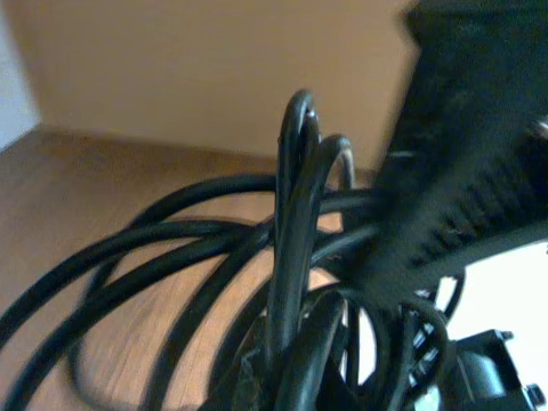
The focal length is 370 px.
(1) how much behind the surface at [449, 86] is the surface at [147, 113]
Roughly is fine.
Solution: 707 millimeters
(2) Which of the surface at [119, 45] and the surface at [538, 69] is at the greater distance from the camera?
Solution: The surface at [119, 45]
(3) What's the depth to the surface at [317, 95]? Roughly is fine.
Solution: 723 millimeters
(4) What's the as-the-crow-flies distance from the surface at [147, 113] to the surface at [538, 69]? Roughly is fine.
Solution: 811 millimeters
